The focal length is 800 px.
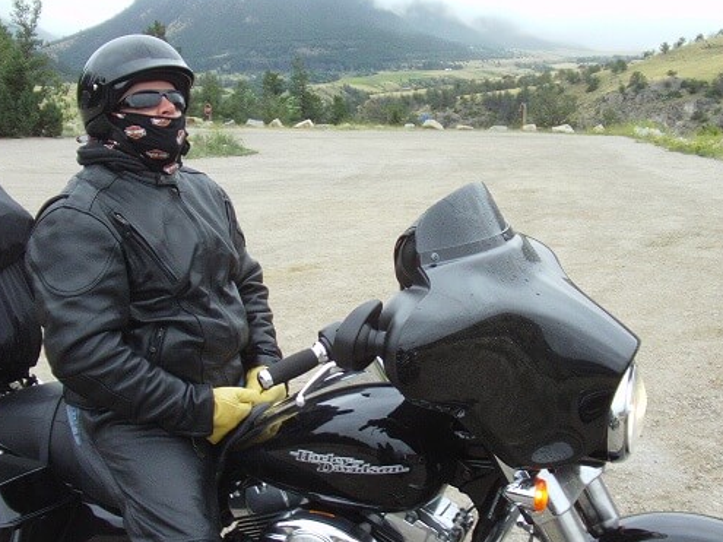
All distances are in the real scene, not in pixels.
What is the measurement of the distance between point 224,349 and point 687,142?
2135cm

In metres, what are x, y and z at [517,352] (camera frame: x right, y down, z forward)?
(0.31, 0.16, 1.59)

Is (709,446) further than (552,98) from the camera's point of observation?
No

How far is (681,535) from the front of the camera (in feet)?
5.89

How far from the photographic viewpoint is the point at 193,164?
675 inches

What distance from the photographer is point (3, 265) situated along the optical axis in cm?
238

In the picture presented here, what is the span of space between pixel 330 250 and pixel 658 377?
13.7 feet

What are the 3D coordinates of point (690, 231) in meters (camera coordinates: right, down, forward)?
(3.79, -0.46, 9.15)

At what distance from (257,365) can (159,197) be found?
63 centimetres

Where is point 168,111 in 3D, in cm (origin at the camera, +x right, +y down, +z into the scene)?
(-54, -45, 229)

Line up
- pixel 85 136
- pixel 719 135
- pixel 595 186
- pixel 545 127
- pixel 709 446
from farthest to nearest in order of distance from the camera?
1. pixel 545 127
2. pixel 719 135
3. pixel 595 186
4. pixel 709 446
5. pixel 85 136

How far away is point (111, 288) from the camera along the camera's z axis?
2063 millimetres

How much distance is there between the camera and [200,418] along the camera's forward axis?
2.05 m

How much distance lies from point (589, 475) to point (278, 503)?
77 cm

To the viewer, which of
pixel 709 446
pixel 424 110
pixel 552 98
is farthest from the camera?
pixel 424 110

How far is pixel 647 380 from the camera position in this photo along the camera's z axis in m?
4.79

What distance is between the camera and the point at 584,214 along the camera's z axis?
10.3 meters

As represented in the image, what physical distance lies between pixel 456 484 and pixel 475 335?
1.65ft

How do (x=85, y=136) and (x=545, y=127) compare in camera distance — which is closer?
(x=85, y=136)

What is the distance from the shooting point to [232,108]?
138ft

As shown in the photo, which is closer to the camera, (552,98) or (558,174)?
(558,174)

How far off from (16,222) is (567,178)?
12732mm

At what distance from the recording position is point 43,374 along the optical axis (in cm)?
497
